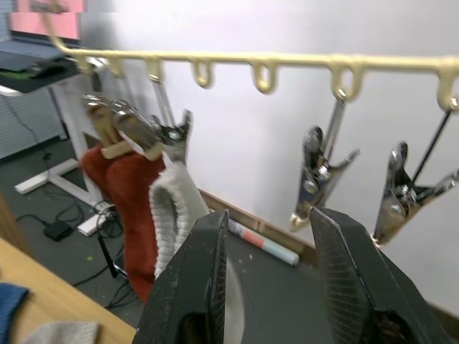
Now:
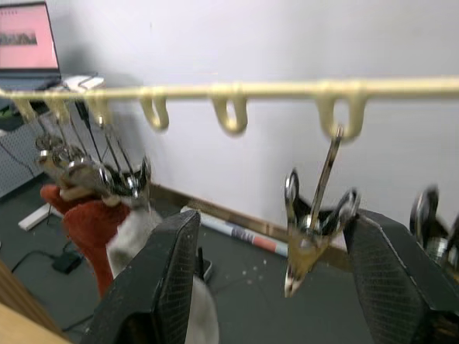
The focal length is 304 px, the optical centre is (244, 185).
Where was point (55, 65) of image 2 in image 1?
[76, 37]
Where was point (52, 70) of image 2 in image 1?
[72, 41]
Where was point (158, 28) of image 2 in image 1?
[181, 16]
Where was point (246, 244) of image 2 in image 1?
[235, 237]
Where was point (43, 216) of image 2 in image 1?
[40, 183]
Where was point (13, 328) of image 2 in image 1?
[17, 265]
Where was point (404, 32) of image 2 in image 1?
[413, 53]
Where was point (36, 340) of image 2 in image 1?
[38, 278]
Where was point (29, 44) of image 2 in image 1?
[53, 13]
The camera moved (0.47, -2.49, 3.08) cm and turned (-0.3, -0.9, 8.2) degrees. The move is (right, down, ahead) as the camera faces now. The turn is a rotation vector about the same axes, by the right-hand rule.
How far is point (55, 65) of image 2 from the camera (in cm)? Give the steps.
Match in image 1: (76, 37)
Lens distortion: small
Without the rotation = (76, 37) rotated by (0.3, 0.9, -8.2) degrees = (62, 61)
Shift in x = 62 - 55 = 7 px, too small to triangulate
Estimated depth ≈ 100.7 cm
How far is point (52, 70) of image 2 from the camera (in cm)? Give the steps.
Match in image 1: (72, 41)
Lens distortion: small
Without the rotation = (72, 41) rotated by (0.3, 0.9, -8.2) degrees = (59, 66)
Shift in x = 59 - 52 = 7 px, too small to triangulate
Estimated depth ≈ 101.4 cm
